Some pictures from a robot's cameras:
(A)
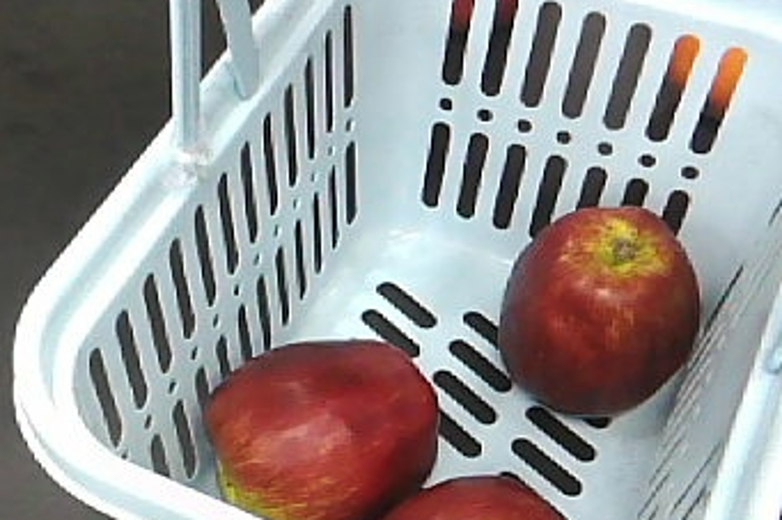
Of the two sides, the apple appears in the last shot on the right.
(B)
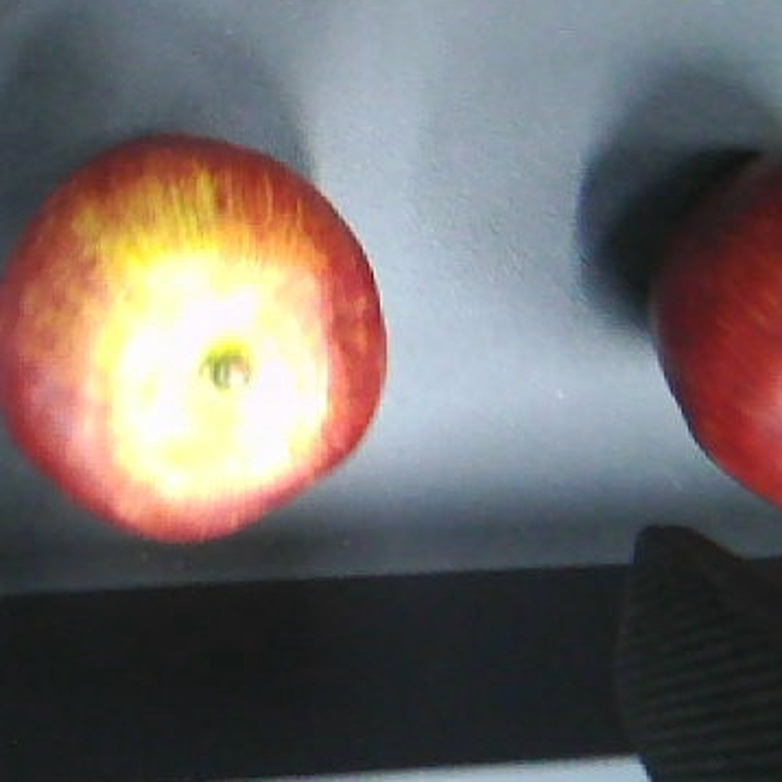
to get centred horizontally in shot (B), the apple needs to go right.
